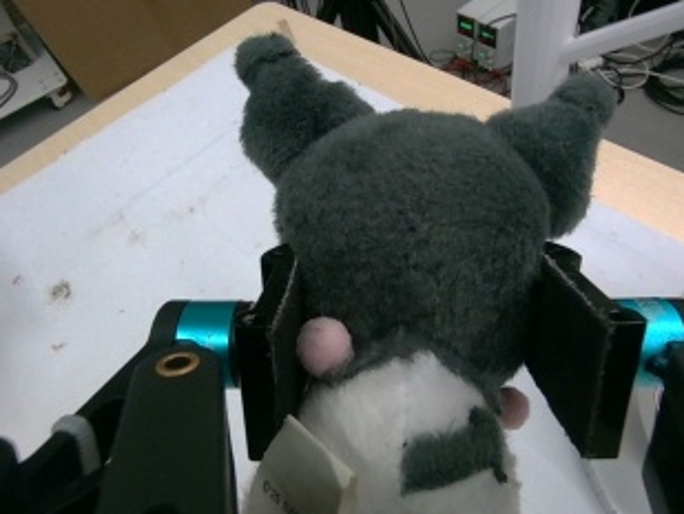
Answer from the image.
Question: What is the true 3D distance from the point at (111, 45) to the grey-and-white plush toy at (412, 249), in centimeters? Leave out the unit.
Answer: 198.0

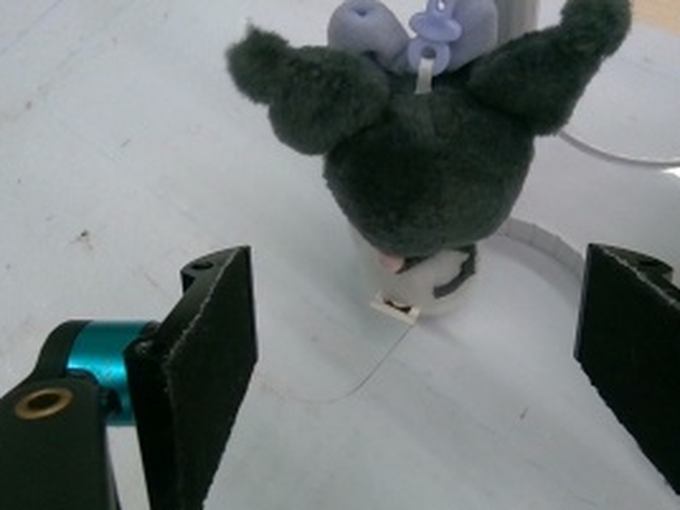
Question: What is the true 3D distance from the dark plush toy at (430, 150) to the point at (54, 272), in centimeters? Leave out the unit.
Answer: 21.7

